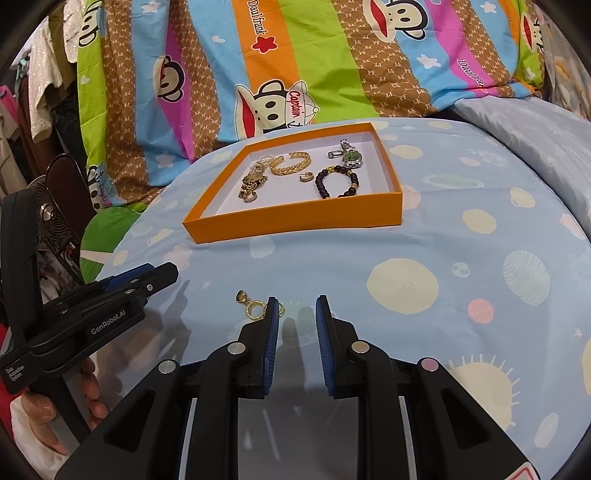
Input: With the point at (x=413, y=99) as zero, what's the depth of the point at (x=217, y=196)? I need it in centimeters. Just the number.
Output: -10.0
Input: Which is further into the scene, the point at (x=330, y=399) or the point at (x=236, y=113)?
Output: point at (x=236, y=113)
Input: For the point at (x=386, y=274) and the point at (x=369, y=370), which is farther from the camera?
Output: point at (x=386, y=274)
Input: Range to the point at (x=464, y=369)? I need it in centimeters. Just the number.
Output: 8.8
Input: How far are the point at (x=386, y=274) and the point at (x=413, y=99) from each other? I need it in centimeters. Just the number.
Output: 45.6
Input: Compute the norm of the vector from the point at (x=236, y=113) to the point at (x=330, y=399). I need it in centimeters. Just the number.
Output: 63.0
